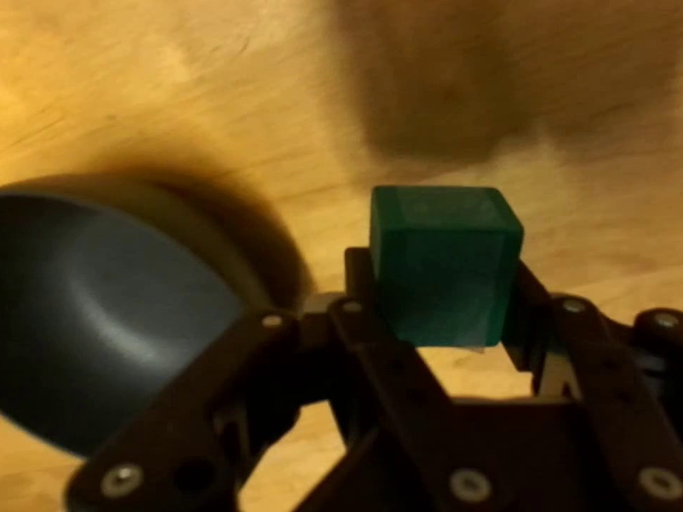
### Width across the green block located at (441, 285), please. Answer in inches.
1.5 inches

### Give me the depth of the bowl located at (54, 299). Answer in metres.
0.295 metres

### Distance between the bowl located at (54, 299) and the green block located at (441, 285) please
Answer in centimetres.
24.4 centimetres

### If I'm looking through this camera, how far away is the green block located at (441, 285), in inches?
5.5 inches

